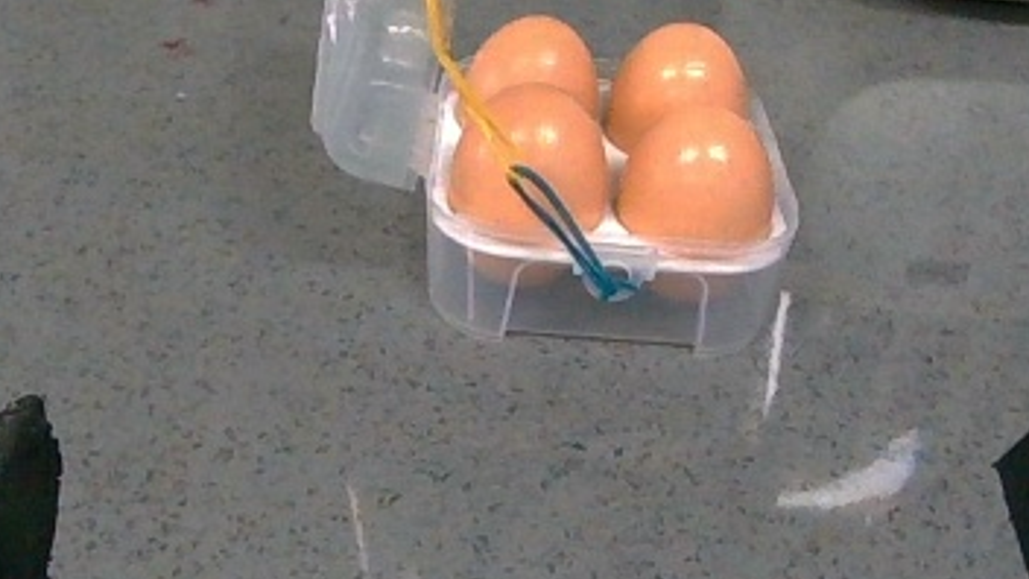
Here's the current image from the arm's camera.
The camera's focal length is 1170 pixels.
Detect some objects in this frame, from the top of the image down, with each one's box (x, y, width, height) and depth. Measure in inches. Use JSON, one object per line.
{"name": "brown egg", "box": [468, 15, 131, 102], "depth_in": 13.2}
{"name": "brown egg", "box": [605, 23, 143, 129], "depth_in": 13.0}
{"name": "brown egg", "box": [447, 85, 161, 164], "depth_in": 11.7}
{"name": "brown egg", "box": [617, 105, 158, 144], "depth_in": 11.6}

